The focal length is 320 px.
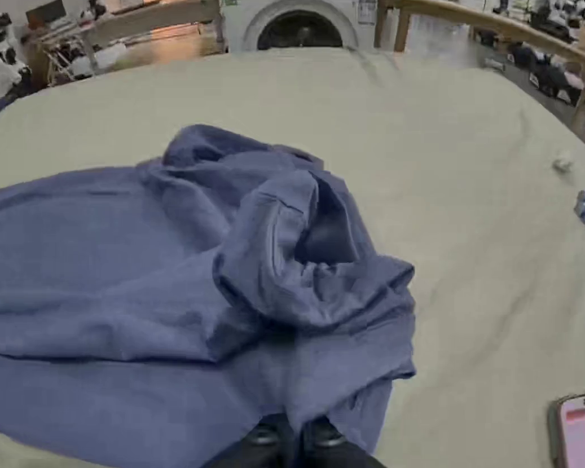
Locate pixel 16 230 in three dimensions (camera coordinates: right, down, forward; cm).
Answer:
(-32.8, -1.7, 29.2)

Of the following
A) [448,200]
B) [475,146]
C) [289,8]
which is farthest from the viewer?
[289,8]

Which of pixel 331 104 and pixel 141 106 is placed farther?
pixel 141 106

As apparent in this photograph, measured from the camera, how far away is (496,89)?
0.65m

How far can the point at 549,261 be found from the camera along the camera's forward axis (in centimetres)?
26.1

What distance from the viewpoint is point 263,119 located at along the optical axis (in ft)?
1.49

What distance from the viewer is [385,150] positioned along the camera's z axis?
38.7 centimetres

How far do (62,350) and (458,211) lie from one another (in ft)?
1.24

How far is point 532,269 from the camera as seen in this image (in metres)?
0.25

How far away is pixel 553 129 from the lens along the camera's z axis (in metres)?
0.52

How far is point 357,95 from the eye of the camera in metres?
0.53

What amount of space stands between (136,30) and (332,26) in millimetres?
899

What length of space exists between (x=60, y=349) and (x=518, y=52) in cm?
558.4

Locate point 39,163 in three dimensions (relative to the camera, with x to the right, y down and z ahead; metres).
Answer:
(-0.425, -0.136, 0.429)

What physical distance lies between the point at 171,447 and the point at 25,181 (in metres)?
0.44

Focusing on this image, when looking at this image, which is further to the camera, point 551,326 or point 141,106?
point 141,106

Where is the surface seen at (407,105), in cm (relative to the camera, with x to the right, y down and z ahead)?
(19.1, -22.1, 49.9)

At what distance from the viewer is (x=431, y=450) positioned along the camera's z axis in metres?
0.15

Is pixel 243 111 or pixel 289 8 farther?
pixel 289 8

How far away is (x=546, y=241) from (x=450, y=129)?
0.23 m

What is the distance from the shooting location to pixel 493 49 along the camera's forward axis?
4.43 m

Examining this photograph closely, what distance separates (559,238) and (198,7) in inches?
61.51

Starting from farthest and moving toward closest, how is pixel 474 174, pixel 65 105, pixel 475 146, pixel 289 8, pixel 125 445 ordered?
pixel 289 8, pixel 65 105, pixel 475 146, pixel 474 174, pixel 125 445
